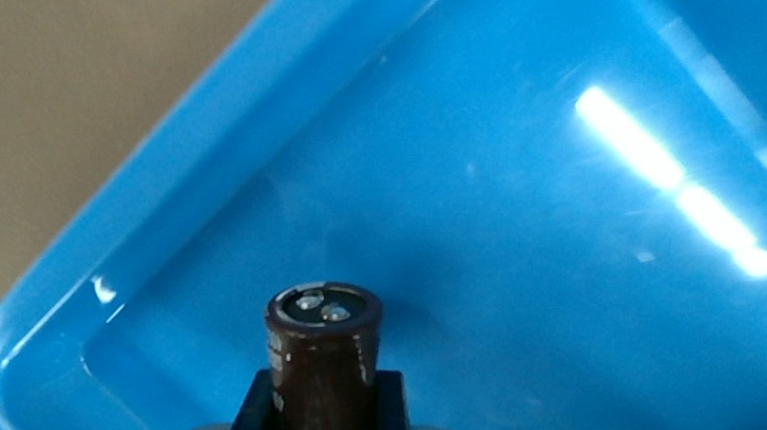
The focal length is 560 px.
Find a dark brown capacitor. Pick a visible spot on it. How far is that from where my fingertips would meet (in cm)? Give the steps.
Where the fingertips would meet: pixel (328, 422), depth ≈ 16.4 cm
Dark brown capacitor: pixel (323, 394), depth ≈ 13.3 cm
Ahead = object depth − fingertip depth = 13.3 − 16.4 = -3.1 cm
Right of the fingertips ≈ 0.1 cm
Down from the fingertips ≈ -1.9 cm
Total distance = √(ahead² + right² + down²) = √((-3.1)² + 0.1² + (-1.9)²) = 3.6 cm
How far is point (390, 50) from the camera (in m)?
0.15
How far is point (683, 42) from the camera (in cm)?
14.4
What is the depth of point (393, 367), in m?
0.18
